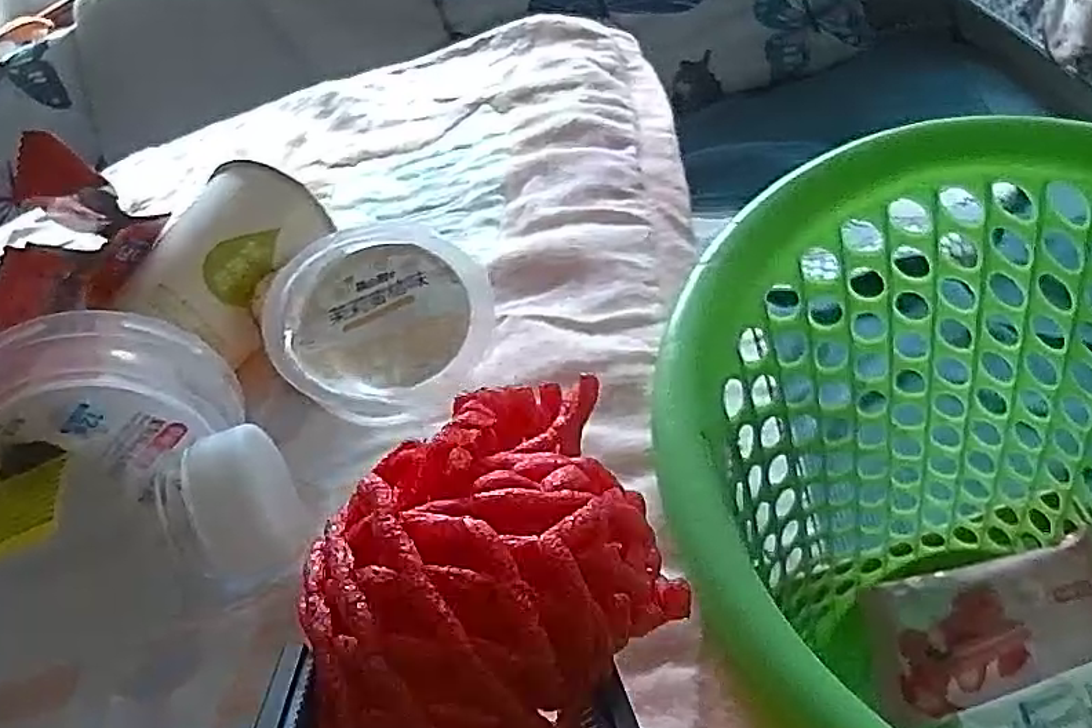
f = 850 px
[request] I'm curious how wide the lidded cup at column 377, row 320 is. In meters, please.
[reply] The width of the lidded cup at column 377, row 320 is 0.071 m.
[request] What's the spatial distance between the carton at column 1018, row 656 and the paper cup at column 233, row 243? In meters, please.
[reply] A string stretched from the carton to the paper cup at column 233, row 243 would measure 0.370 m.
[request] How far away from the viewer does the paper cup at column 233, row 243 sit? In meters, please.
[reply] The depth at the paper cup at column 233, row 243 is 0.294 m.
